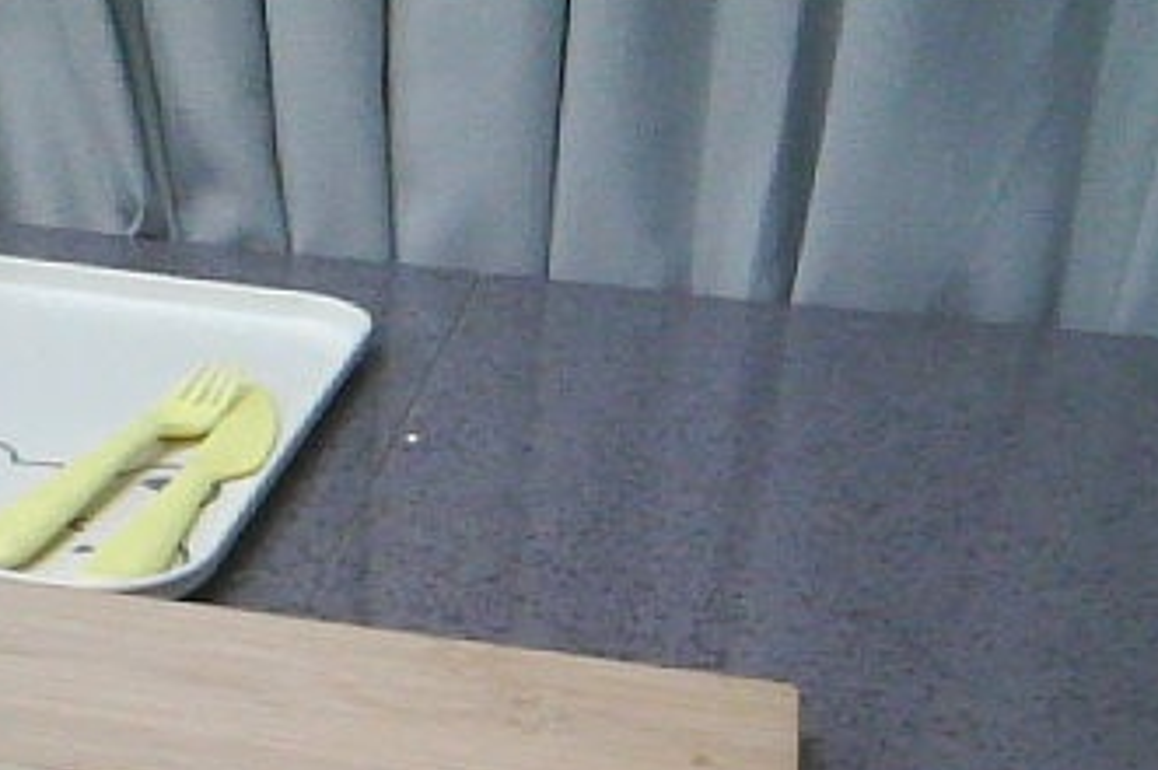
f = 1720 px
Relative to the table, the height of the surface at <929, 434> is 0.0 inches.
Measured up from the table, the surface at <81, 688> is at 0.6 inches.
